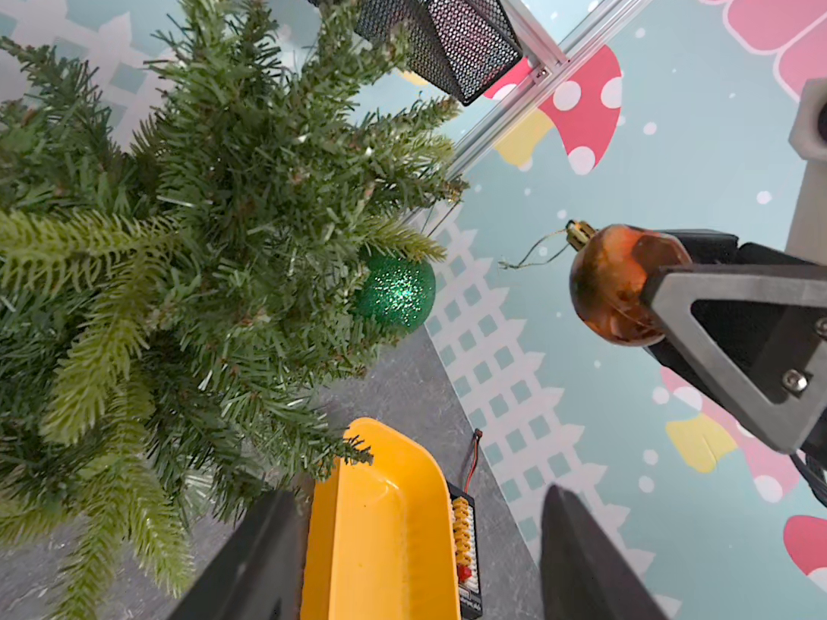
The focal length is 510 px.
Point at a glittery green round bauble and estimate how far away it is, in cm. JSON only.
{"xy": [396, 297], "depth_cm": 27.0}
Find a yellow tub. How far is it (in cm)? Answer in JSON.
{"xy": [381, 598], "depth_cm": 54.4}
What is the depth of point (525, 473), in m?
0.836
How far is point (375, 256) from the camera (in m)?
0.263
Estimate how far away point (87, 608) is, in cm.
20.4
